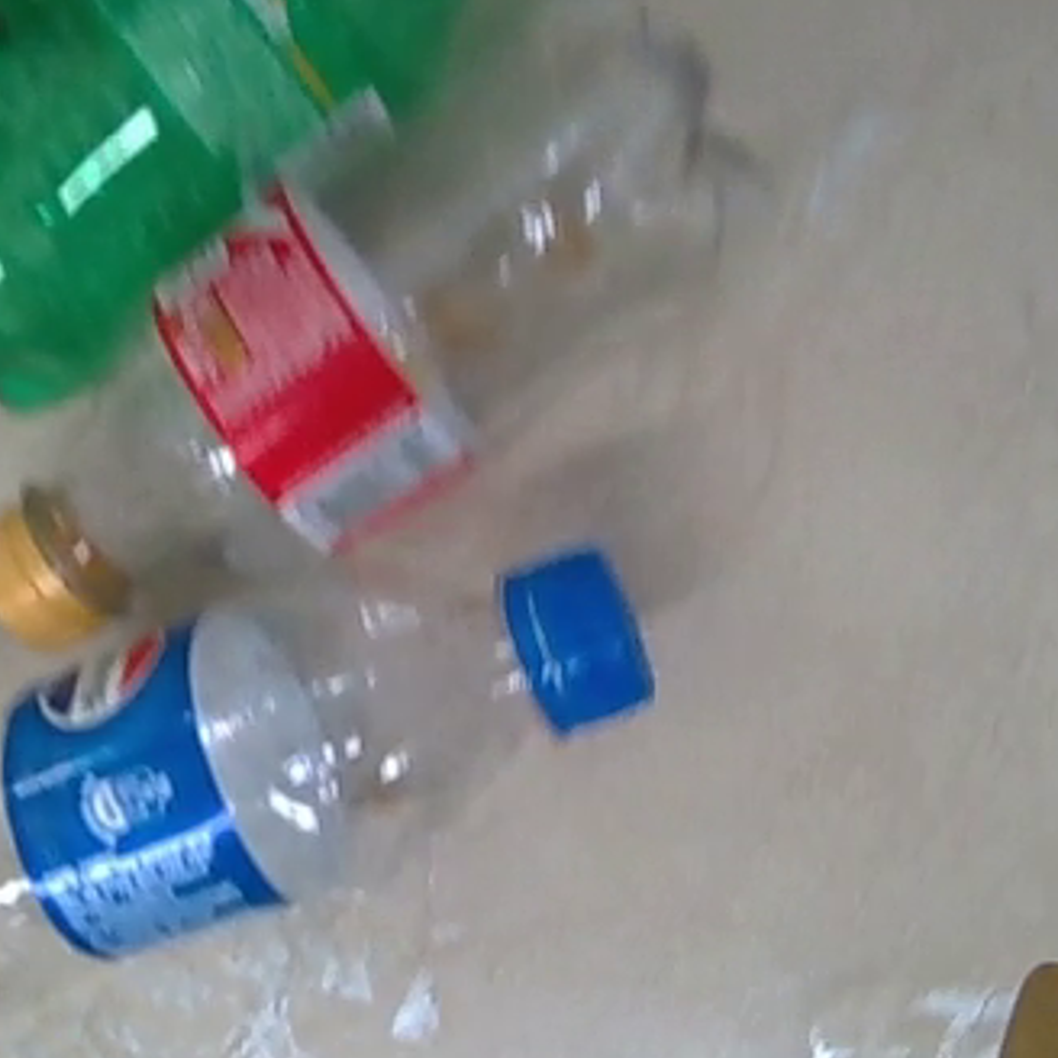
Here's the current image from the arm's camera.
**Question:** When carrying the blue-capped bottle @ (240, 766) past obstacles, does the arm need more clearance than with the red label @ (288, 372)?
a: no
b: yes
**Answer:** b: yes

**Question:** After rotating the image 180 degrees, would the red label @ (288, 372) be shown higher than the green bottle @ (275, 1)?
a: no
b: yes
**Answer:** b: yes

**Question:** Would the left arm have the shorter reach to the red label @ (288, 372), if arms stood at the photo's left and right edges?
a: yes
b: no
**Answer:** a: yes

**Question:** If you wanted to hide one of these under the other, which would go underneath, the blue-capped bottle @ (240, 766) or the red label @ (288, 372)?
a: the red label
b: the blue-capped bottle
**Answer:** a: the red label

